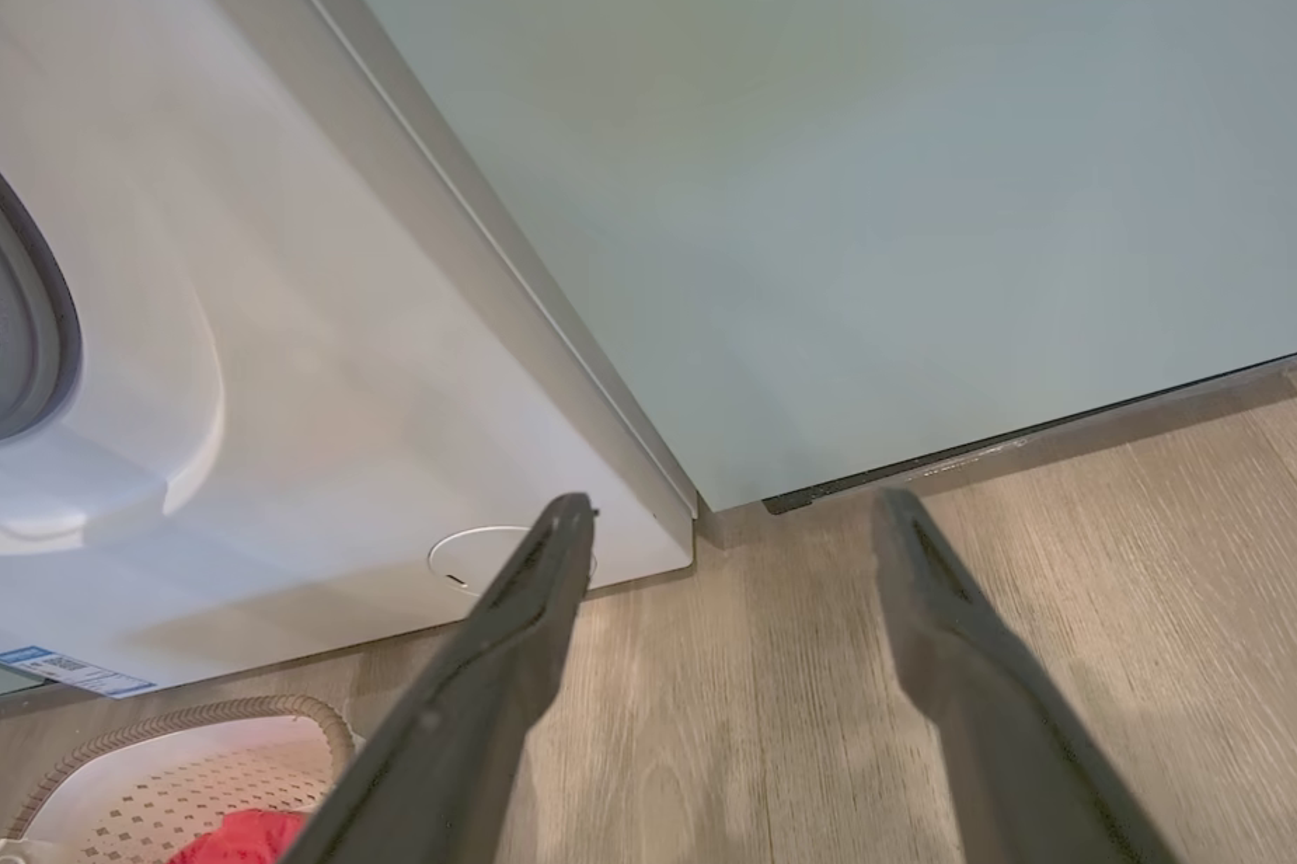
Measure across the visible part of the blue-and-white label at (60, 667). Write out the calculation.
Actual size ≈ 11.4 cm
Endpoints: (7, 652), (143, 692)
Size in pixels = √((143 − 7)² + (692 − 652)²) = 142 px
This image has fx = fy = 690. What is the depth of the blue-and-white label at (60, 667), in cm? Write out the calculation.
Depth = focal length × actual size / size in pixels = 690 × 11.4 / 142 = 55.4 cm
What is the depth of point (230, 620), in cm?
51.2
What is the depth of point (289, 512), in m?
0.405
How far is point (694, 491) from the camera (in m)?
0.508
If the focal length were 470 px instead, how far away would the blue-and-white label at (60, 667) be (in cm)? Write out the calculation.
Depth = focal length × actual size / size in pixels = 470 × 11.4 / 142 = 37.7 cm
